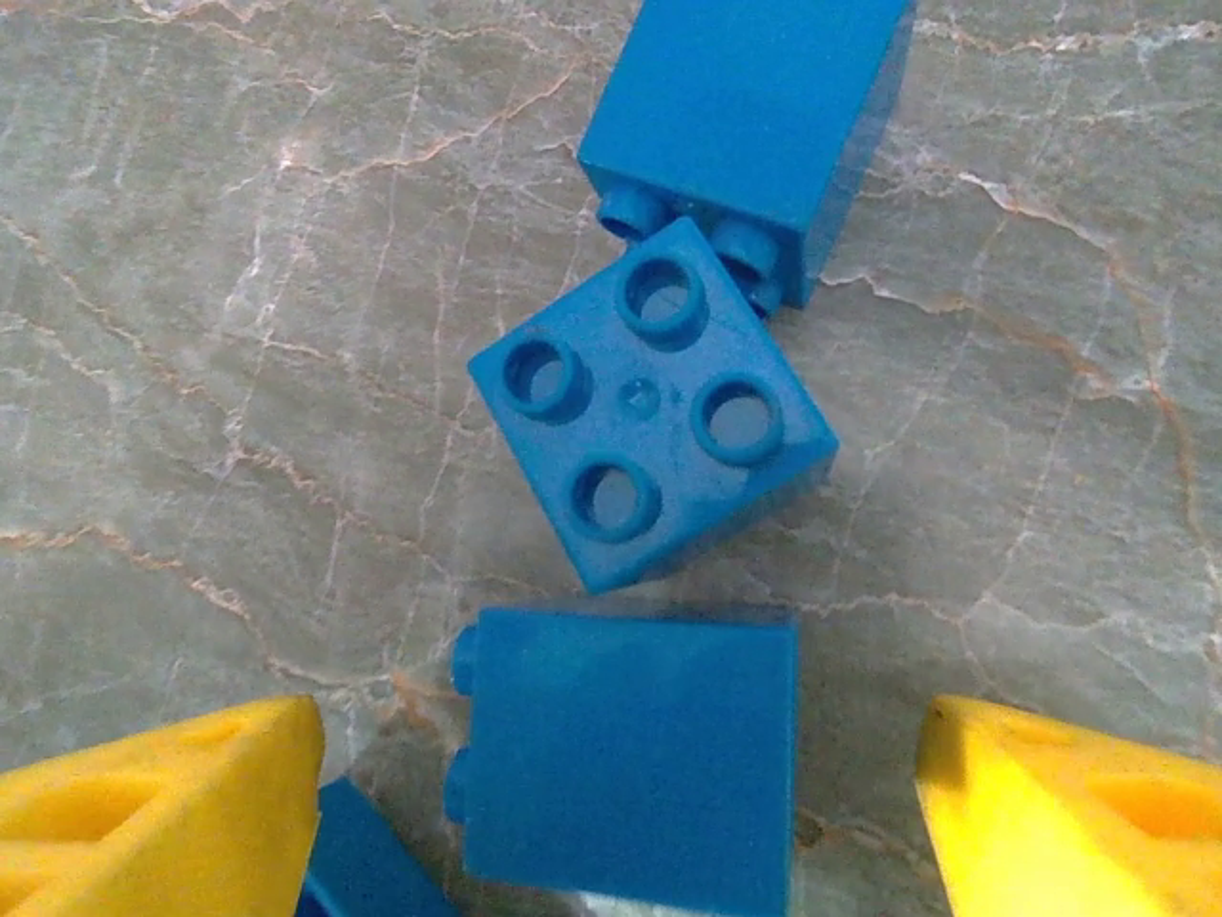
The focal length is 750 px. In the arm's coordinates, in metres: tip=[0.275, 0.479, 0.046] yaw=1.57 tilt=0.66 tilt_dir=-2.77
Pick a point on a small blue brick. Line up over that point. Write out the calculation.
Small blue brick: pixel (363, 874)
Going straight down, the gripper lands at: (621, 733)
Gap right in the image ≈ -0.042 m
Gap up in the image ≈ -0.024 m
Image right, in the arm's axes = (cos(yaw), sin(yaw)) = (cos(1.57), sin(1.57)) = (0.001, 1.000)
Image up, in the arm's axes = (-sin(yaw), cos(yaw)) = (-1.000, 0.001)
Move = gap right · image right + gap up · image up = -0.042 · (0.001, 1.000) + (-0.024) · (-1.000, 0.001) = (0.024, -0.042) m
Goal = tip + move = (0.275, 0.479) + (0.024, -0.042) = (0.299, 0.437) m
Distance to move = √(0.024² + (-0.042)²) = 0.048 m
Lined up before the move (within 0.02 m)? 0.048 ≥ 0.02, so no
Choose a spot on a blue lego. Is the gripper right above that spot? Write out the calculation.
Blue lego: pixel (652, 409)
Going straight down, the gripper lands at: (621, 733)
Gap right in the image ≈ 0.007 m
Gap up in the image ≈ 0.038 m
Image right, in the arm's axes = (cos(yaw), sin(yaw)) = (cos(1.57), sin(1.57)) = (0.001, 1.000)
Image up, in the arm's axes = (-sin(yaw), cos(yaw)) = (-1.000, 0.001)
Move = gap right · image right + gap up · image up = 0.007 · (0.001, 1.000) + 0.038 · (-1.000, 0.001) = (-0.038, 0.007) m
Goal = tip + move = (0.275, 0.479) + (-0.038, 0.007) = (0.237, 0.486) m
Distance to move = √((-0.038)² + 0.007²) = 0.039 m
Lined up (within 0.02 m)? 0.039 ≥ 0.02, so no
